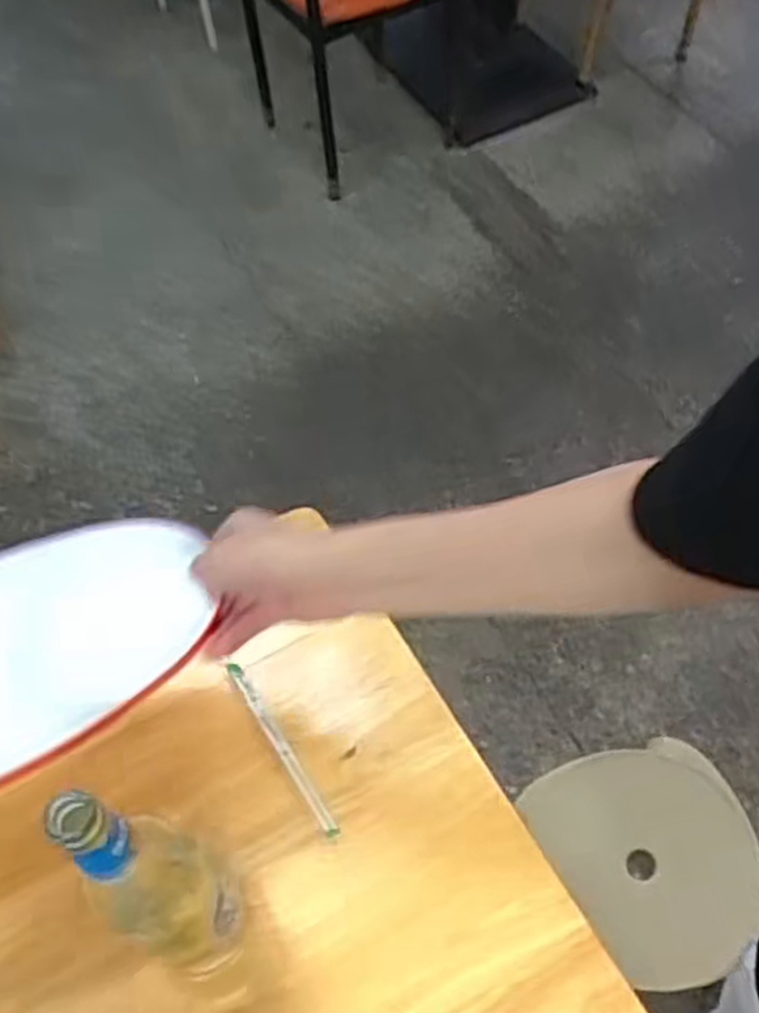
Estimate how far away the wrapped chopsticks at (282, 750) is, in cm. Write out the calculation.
Edge pixels: (230, 662), (335, 837)
True span ≈ 16.5 cm
Span in the image = sqrt((335 - 230)^2 + (837 - 662)^2) = 204 px
Focal length ≈ 950 px
Distance = focal length * true span / span in the image = 950 * 16.5 / 204 = 76.8 cm
